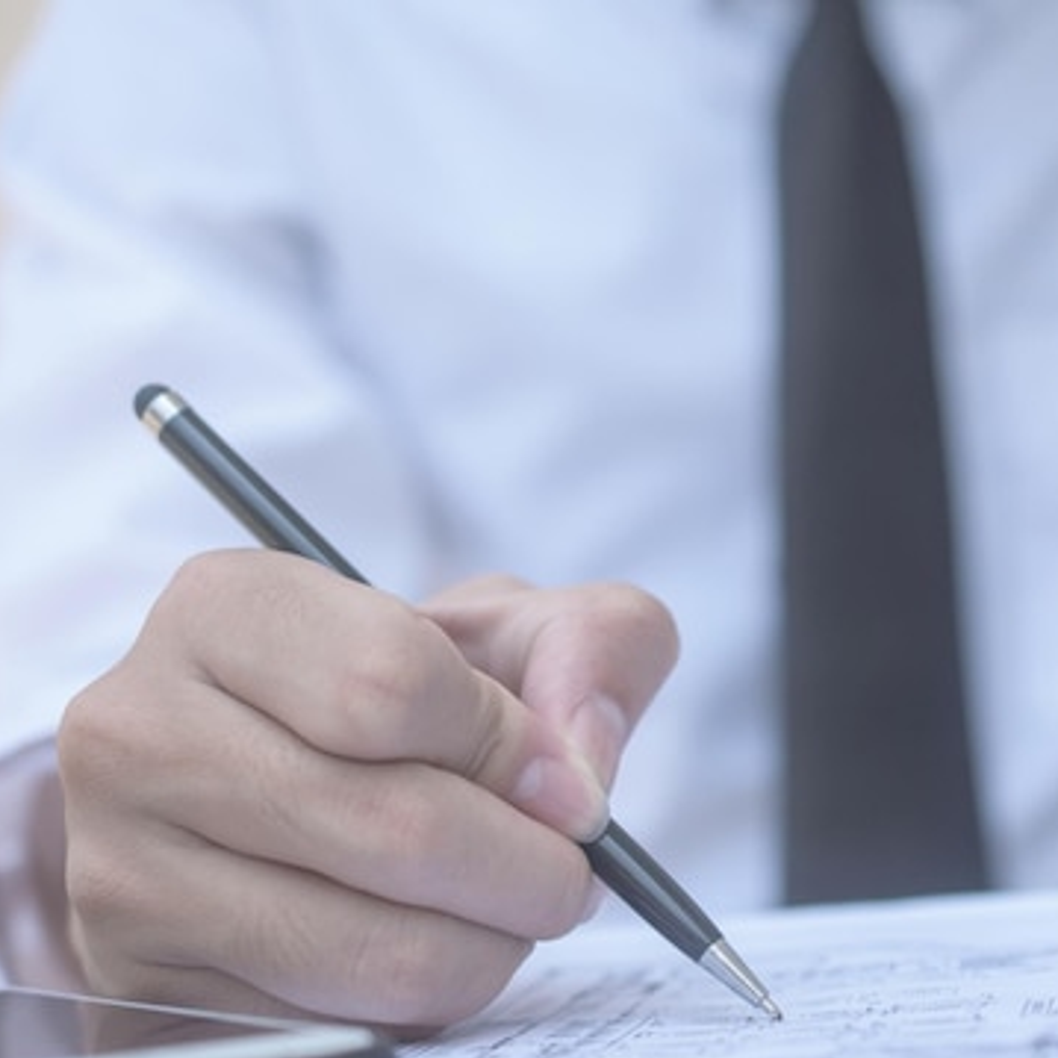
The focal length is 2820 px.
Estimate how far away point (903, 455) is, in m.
0.59
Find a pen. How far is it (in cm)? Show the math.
Pixel: (307, 543)
Edges: (142, 390), (779, 1015)
Apparent size = √((779 − 142)² + (1015 − 390)²) = 892 px
True size ≈ 13.0 cm
Distance from the camera = focal length × true size ÷ apparent size = 2820 × 13.0 ÷ 892 = 41.1 cm
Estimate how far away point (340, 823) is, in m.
0.38
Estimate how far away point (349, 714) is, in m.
0.37
